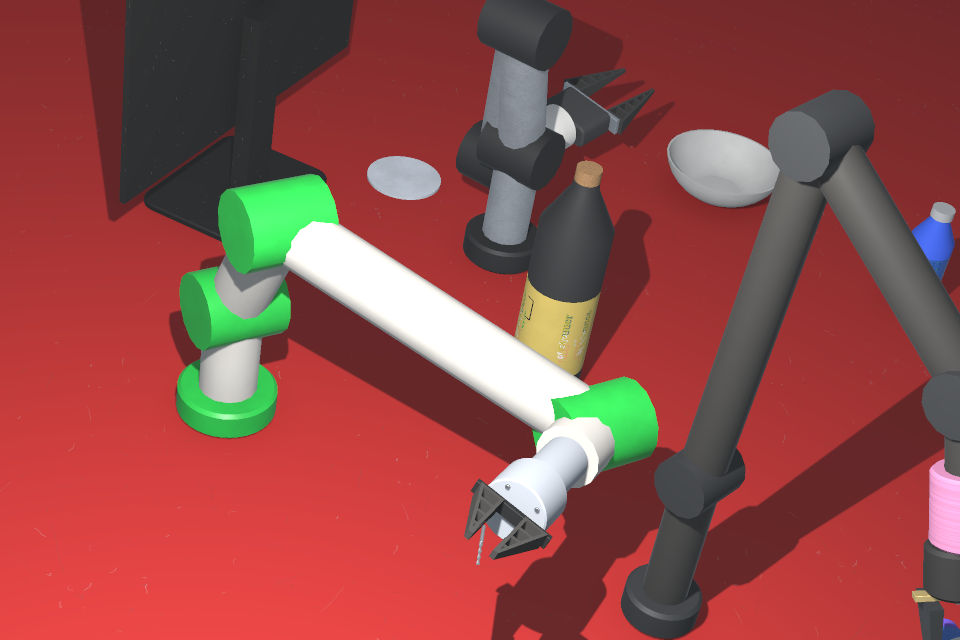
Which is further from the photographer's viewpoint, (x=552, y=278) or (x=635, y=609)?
(x=552, y=278)

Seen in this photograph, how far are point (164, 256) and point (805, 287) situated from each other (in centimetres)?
86.1

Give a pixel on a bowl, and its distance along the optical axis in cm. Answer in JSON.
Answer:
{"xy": [722, 167], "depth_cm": 259.3}

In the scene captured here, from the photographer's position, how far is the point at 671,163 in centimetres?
250.0

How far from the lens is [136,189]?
6.933ft

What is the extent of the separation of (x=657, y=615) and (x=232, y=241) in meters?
0.581

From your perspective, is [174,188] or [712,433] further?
[174,188]

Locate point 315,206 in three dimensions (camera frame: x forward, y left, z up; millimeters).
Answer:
(1757, 165, 114)

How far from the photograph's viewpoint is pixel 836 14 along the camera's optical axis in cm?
308.6

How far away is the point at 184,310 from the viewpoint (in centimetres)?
193.4

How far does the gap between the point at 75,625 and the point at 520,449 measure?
0.563m

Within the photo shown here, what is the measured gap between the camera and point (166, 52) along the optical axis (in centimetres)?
204.9

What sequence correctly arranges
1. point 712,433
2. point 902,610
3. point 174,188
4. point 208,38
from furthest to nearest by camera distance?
point 174,188 → point 208,38 → point 902,610 → point 712,433

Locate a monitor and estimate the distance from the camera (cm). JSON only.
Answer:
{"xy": [213, 91], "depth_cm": 218.8}

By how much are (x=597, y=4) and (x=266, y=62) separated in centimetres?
90.8

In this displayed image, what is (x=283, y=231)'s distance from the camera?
1.738 m

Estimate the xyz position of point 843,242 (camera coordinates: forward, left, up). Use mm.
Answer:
(2500, -517, 110)

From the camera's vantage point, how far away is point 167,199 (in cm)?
231.2

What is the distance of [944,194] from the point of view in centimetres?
265.0
